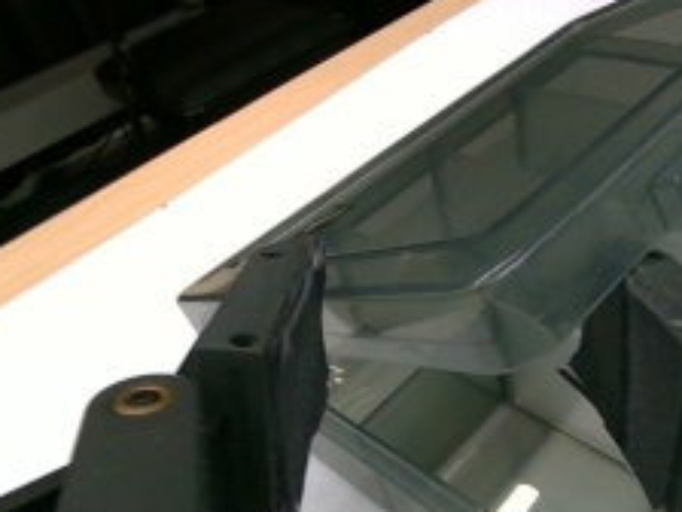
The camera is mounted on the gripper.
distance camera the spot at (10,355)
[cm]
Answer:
27.0
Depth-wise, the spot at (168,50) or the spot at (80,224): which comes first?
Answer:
spot at (80,224)
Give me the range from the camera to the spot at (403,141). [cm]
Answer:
23.1
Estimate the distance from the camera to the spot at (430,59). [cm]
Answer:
39.1
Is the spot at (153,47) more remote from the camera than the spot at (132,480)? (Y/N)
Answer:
Y
